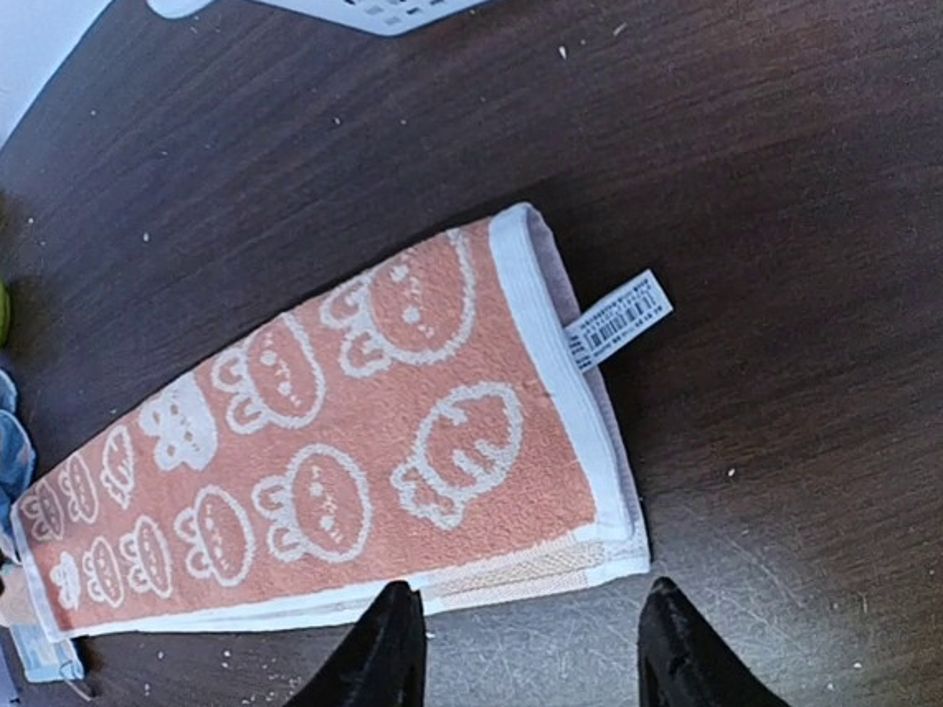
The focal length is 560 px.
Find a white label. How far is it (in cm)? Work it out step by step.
Position in the image: (638, 303)
Edge pixels: (602, 300), (630, 341)
Size in the image = sqrt((630 - 602)**2 + (341 - 300)**2) = 50 px
Physical size ~ 1.6 cm
Depth = focal length * physical size / size in the image = 560 * 1.6 / 50 = 17.9 cm
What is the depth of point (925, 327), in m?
0.144
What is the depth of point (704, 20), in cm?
18.0
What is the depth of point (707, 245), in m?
0.173
